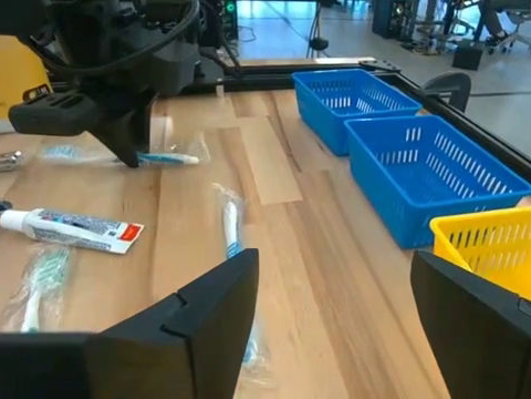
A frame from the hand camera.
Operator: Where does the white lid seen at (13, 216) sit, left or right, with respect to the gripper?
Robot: left
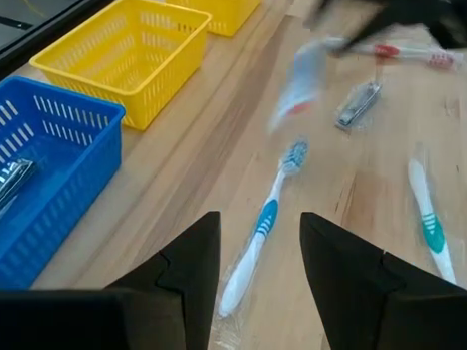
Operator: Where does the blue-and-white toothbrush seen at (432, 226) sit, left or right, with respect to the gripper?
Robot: right
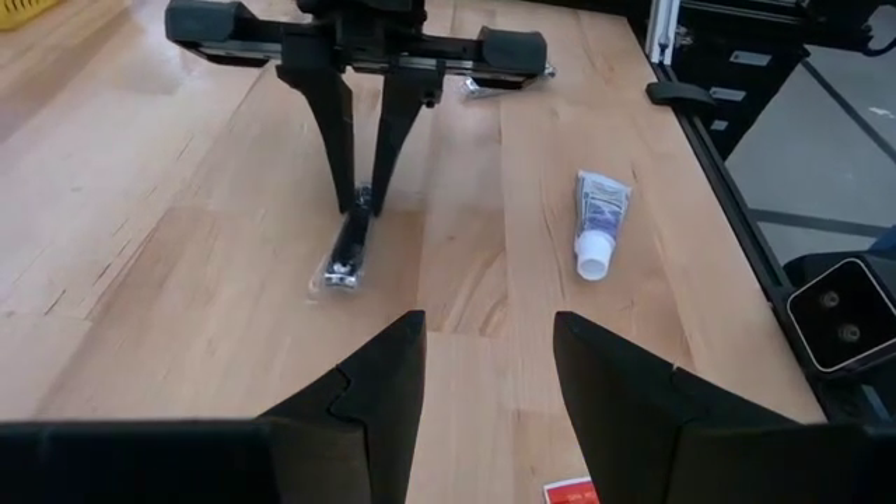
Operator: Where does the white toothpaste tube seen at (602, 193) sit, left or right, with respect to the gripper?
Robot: right
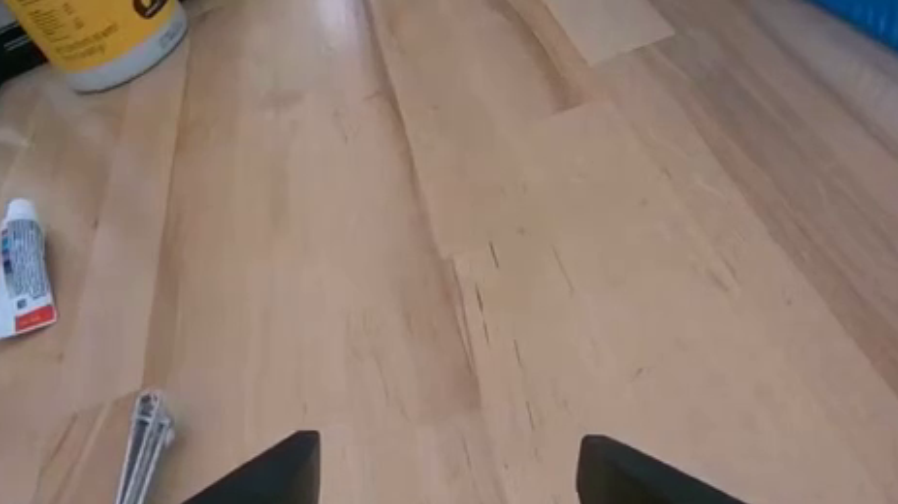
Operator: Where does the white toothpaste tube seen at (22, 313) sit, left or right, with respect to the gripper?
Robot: left
